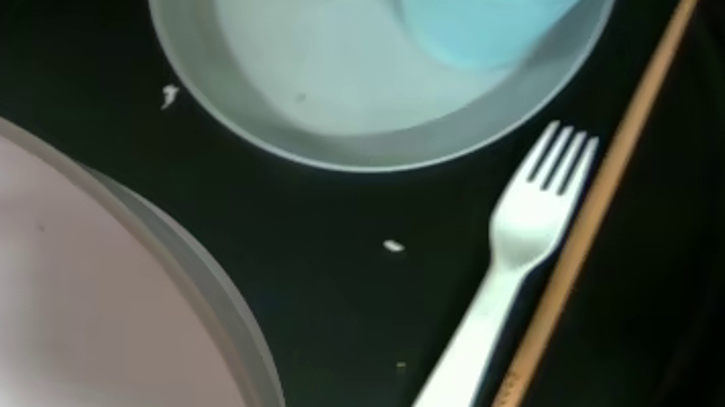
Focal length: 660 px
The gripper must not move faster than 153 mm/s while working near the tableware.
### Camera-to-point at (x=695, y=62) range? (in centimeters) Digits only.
27.7

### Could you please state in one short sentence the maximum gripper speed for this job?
The maximum gripper speed is 153 mm/s.

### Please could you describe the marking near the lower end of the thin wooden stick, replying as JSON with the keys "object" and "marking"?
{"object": "thin wooden stick", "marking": "small dark marks"}

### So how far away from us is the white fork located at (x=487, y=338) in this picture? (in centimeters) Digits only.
25.6

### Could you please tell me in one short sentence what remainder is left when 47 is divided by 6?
The remainder is 5.

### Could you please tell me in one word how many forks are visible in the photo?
One

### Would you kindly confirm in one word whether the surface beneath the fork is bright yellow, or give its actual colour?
Black

